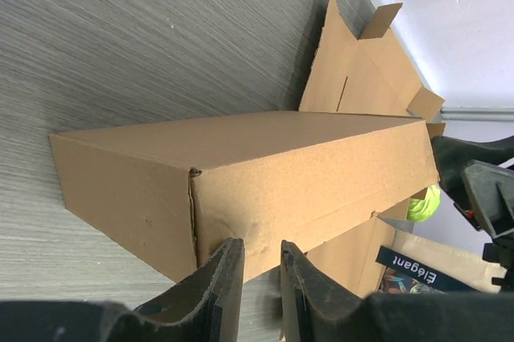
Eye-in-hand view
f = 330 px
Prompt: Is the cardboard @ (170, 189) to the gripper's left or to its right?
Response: left

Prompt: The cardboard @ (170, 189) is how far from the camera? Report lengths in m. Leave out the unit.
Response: 0.142

